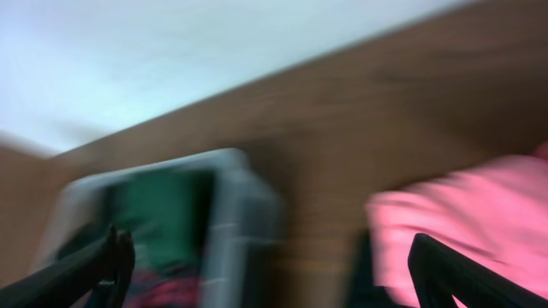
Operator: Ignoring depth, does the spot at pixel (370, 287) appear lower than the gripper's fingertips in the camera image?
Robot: yes
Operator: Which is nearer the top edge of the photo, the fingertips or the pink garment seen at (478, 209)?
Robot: the pink garment seen at (478, 209)
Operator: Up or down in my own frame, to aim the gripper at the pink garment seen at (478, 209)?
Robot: down
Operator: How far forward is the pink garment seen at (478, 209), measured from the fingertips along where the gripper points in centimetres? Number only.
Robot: 13.5
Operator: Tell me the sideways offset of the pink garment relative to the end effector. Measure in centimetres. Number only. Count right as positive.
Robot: +18.6
